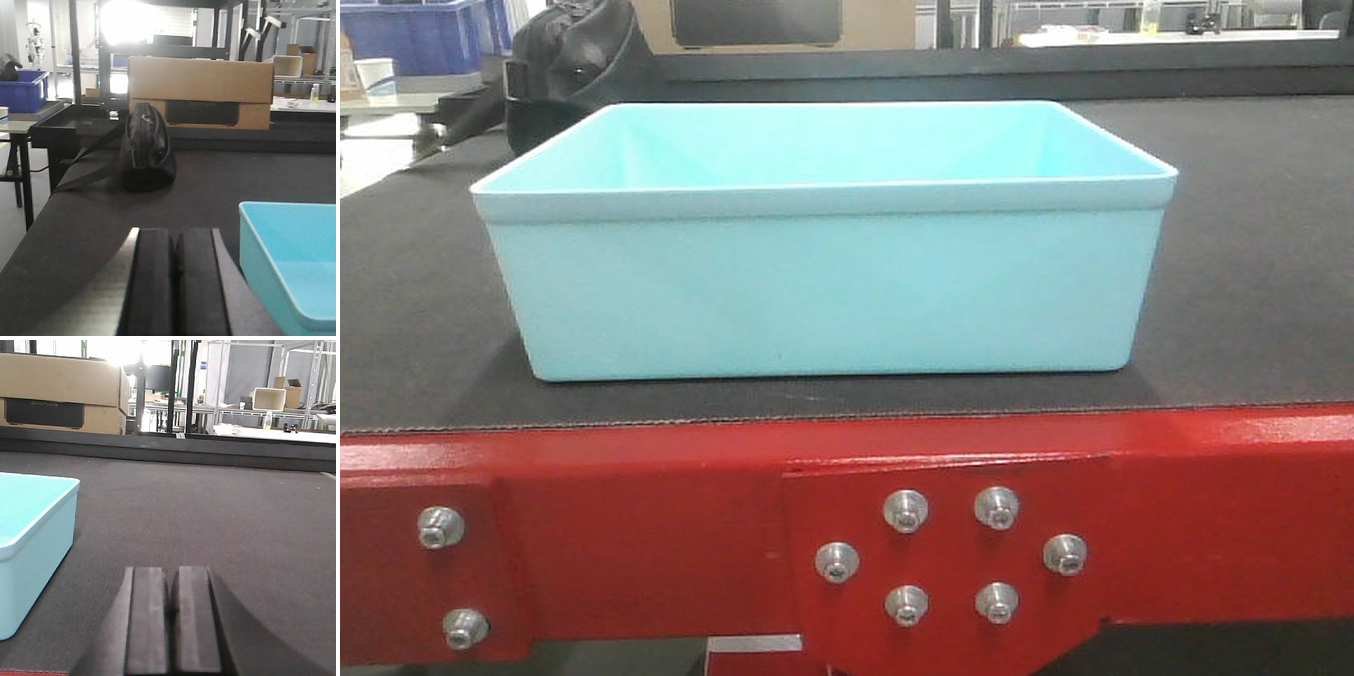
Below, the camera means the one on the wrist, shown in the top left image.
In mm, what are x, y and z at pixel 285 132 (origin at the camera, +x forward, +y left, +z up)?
(1082, -369, 113)

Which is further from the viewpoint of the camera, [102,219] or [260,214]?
[102,219]

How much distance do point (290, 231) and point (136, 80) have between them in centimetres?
74.4

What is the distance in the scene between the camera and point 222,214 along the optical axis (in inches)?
26.77

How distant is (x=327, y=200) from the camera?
0.78 meters

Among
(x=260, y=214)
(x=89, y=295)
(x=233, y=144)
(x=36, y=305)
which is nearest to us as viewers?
(x=89, y=295)

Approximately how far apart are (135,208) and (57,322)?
64.3cm

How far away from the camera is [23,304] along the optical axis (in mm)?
414

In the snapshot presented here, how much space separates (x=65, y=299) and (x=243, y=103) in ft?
2.69

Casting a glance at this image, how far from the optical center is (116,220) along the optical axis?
26.05 inches

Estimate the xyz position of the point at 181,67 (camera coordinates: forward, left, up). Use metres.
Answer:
(1.064, -0.042, 0.313)

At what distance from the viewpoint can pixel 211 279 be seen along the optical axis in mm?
88

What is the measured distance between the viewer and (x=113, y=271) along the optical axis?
0.09 meters

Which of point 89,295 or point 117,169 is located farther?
point 117,169

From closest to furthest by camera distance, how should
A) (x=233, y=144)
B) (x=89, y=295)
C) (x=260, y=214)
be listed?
(x=89, y=295) → (x=260, y=214) → (x=233, y=144)

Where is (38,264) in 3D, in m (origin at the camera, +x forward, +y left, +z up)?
(0.499, 0.184, -0.136)

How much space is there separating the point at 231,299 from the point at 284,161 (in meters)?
0.96

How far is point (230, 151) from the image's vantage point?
1044 mm

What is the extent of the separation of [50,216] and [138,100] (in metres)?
0.60

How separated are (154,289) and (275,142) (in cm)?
102.3

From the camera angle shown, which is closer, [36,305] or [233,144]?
[36,305]

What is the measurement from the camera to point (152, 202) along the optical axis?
76.5 centimetres

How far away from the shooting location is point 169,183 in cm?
87.4
